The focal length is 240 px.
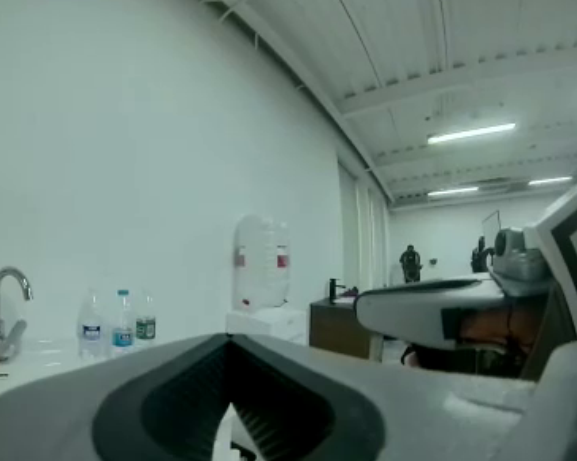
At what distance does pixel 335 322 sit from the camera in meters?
1.801

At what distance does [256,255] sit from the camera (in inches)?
43.73

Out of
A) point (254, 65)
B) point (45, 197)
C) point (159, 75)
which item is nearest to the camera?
point (45, 197)

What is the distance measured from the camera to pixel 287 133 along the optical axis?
1831 millimetres

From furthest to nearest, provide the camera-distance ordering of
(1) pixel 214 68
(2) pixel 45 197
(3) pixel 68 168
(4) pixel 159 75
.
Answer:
(1) pixel 214 68 → (4) pixel 159 75 → (3) pixel 68 168 → (2) pixel 45 197

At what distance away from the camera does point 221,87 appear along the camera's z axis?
46.91 inches

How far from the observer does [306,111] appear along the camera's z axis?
2.246 meters

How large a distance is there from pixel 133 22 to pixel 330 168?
222.6 centimetres

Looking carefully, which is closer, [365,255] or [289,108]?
[289,108]

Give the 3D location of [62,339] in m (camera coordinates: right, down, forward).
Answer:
(-0.649, 0.354, 0.483)

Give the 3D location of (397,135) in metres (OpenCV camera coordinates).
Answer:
(1.668, -1.378, 3.437)

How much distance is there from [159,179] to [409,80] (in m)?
2.691

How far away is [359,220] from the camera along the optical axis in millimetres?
4092

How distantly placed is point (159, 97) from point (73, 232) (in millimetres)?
676

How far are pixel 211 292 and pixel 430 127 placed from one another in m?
3.654

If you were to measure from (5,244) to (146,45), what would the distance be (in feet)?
3.303

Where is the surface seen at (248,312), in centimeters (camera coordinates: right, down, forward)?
(-18.0, 39.4, 110.2)

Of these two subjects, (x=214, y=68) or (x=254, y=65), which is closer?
(x=214, y=68)

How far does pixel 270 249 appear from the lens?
111.5cm

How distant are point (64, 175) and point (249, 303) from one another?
94.3 cm

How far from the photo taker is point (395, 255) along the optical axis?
5.262 m

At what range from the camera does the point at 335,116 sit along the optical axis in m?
2.563

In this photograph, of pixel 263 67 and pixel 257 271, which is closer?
pixel 257 271
